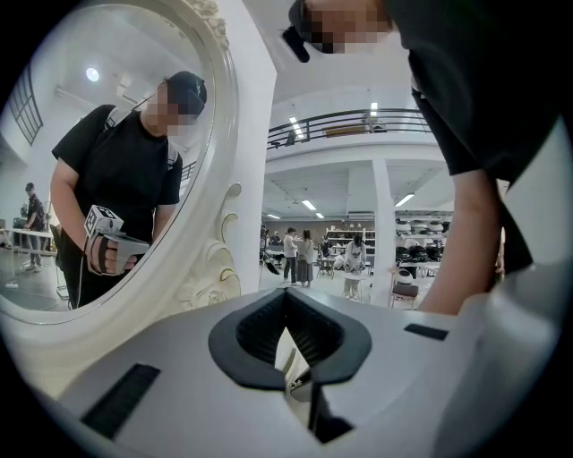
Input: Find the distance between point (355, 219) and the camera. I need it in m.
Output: That's 4.273 m.
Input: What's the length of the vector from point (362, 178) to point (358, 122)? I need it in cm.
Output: It comes to 108.2 cm.
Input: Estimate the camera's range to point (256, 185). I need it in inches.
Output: It's roughly 15.2 in from the lens.
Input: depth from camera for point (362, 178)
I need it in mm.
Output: That's 2363 mm.
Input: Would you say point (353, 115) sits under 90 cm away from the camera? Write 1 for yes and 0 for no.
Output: 0
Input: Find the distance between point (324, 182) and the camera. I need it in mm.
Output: Roughly 2935 mm from the viewpoint.
